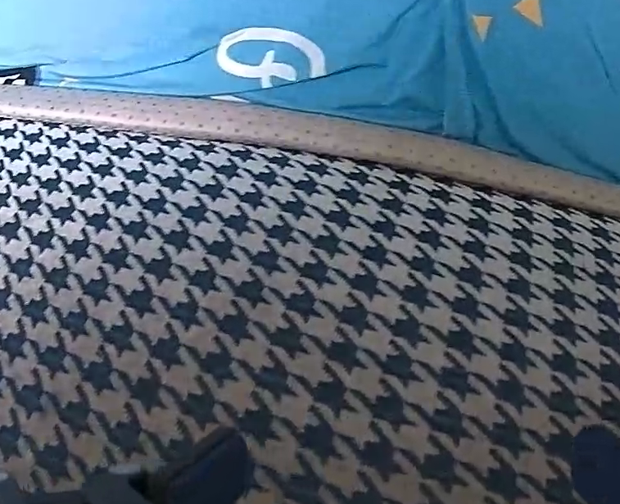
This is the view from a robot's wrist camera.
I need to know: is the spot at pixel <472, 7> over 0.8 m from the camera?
No.
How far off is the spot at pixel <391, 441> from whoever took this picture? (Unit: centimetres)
Around 23.0 cm.
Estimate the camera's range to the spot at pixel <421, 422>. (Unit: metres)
Around 0.236 m.
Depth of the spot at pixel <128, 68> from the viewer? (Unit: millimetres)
Around 414 mm.
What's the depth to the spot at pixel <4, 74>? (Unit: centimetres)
Around 43.1 cm.
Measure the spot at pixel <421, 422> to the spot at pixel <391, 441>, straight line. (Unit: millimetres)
Around 15 mm.
